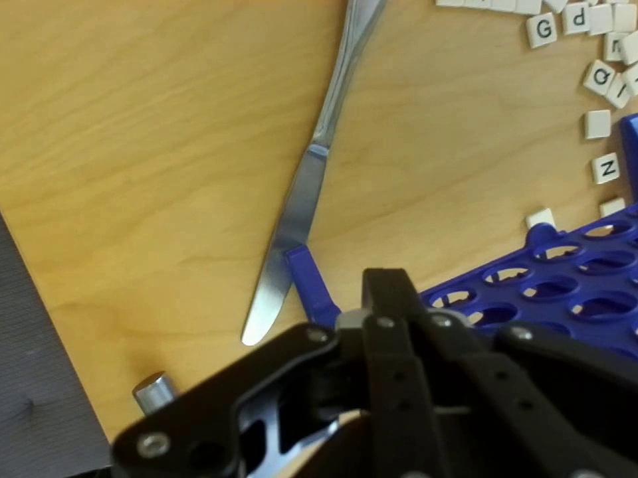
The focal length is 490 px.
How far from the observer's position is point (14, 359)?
1.649ft

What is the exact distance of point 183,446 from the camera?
8.4cm

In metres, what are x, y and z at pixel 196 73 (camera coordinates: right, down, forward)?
(-0.071, -0.096, 0.282)

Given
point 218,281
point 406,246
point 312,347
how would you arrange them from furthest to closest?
point 406,246 > point 218,281 > point 312,347

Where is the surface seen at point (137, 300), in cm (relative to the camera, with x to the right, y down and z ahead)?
(-11.0, 3.7, 29.0)

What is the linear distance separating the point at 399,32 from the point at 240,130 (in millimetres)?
119

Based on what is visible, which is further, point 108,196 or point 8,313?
point 8,313

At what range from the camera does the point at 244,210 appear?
300 millimetres

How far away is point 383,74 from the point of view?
1.023 feet

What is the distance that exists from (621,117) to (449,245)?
0.505 ft

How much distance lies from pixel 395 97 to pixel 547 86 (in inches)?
4.43

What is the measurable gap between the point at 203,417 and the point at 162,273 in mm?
214

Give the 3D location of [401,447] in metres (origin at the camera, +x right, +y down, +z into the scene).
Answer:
(0.013, 0.032, 0.076)

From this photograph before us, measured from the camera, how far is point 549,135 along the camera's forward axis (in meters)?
0.35

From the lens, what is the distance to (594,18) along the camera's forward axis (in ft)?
1.13

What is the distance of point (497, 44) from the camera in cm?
32.9

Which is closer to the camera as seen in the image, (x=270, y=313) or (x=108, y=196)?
(x=108, y=196)

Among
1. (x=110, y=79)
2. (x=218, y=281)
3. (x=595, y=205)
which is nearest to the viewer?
(x=110, y=79)

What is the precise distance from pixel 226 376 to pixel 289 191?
20.6 centimetres

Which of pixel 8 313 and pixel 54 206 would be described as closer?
pixel 54 206

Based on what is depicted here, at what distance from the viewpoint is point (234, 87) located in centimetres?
28.9

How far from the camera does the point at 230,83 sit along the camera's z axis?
0.944ft

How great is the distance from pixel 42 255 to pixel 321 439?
223 millimetres
